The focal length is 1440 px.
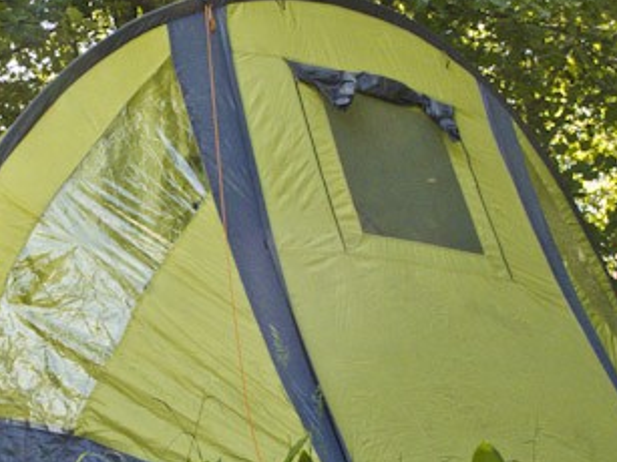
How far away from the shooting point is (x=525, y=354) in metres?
4.20

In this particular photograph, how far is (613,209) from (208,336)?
9.79ft

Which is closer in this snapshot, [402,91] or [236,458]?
[236,458]

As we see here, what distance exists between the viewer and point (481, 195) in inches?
180

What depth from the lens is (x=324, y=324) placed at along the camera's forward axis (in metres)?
3.86

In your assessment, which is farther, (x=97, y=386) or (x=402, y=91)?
(x=402, y=91)

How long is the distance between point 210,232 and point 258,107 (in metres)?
0.44

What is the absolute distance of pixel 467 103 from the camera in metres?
4.86

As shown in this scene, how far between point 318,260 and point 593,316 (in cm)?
114

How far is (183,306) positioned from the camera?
3.88 metres

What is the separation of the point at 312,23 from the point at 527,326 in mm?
1132

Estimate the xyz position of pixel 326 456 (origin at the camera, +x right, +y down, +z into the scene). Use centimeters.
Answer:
(4, 57, 365)

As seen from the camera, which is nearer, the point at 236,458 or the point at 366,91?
the point at 236,458

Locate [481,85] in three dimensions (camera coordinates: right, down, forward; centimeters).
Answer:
(59, -50, 501)

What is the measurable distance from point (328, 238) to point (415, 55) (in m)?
0.97

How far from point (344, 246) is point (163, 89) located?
28.2 inches

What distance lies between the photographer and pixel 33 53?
683cm

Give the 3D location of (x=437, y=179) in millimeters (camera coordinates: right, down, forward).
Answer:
(389, -156, 4457)

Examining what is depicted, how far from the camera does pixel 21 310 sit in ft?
13.0

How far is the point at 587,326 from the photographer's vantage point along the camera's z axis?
4.55 m

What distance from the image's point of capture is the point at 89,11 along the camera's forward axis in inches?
279
